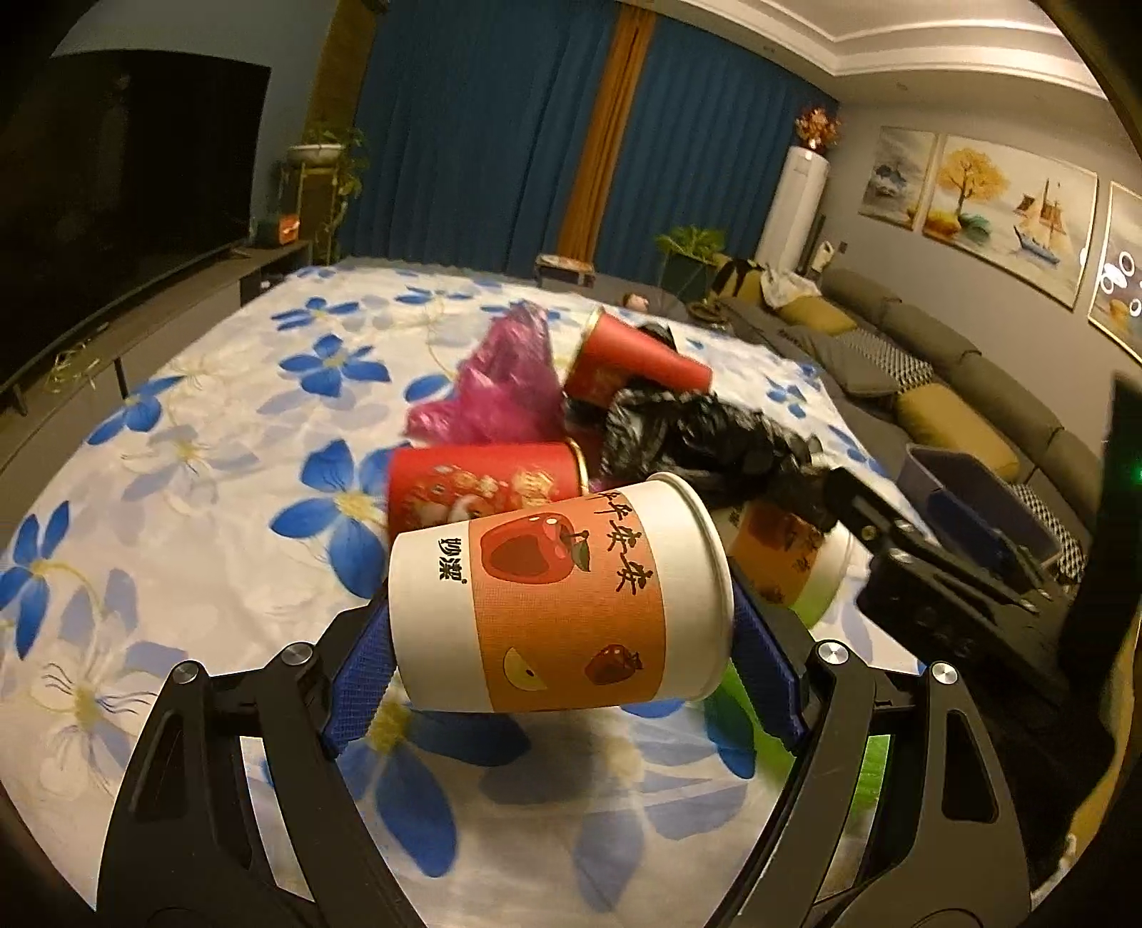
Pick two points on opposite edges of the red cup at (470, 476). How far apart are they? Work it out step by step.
Real size ≈ 8.3 cm
Edges: (387, 498), (575, 450)
Apparent size = √((575 − 387)² + (498 − 450)²) = 194 px
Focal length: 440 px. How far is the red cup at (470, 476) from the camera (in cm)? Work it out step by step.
Distance from the camera = focal length × real size / apparent size = 440 × 8.3 / 194 = 18.8 cm
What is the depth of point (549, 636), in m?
0.09
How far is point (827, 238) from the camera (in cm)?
265.0
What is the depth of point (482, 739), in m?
0.14
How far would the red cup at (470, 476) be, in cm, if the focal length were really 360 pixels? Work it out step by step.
Distance from the camera = focal length × real size / apparent size = 360 × 8.3 / 194 = 15.4 cm
